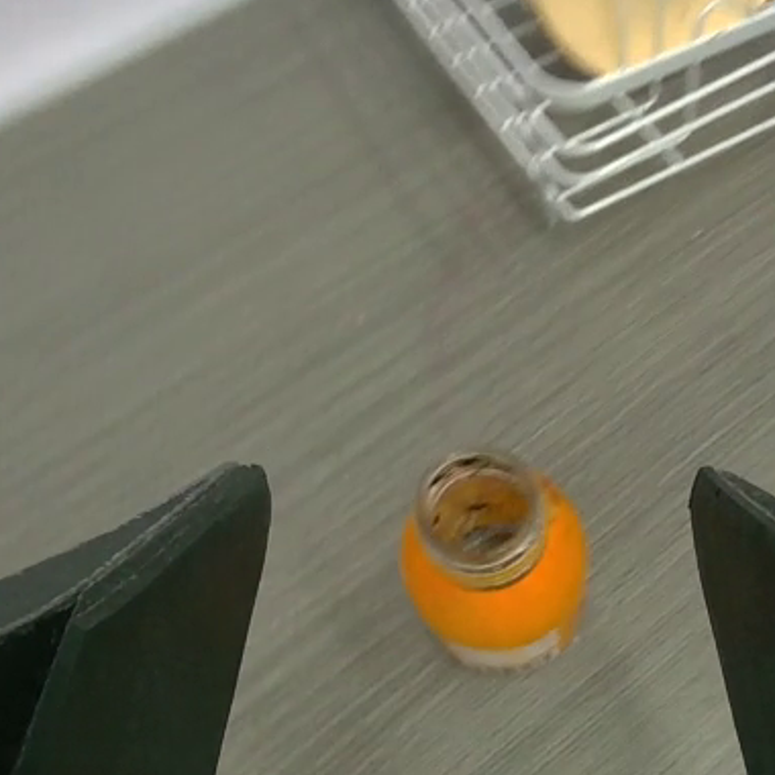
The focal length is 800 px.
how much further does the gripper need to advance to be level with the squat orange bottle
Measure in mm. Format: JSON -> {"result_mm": 32}
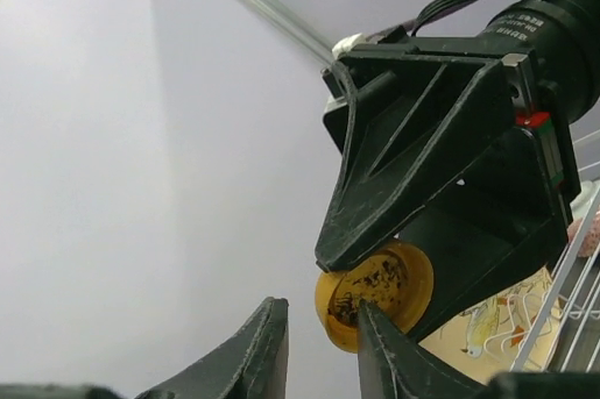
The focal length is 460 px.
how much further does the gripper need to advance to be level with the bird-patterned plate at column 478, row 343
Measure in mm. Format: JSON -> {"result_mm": 184}
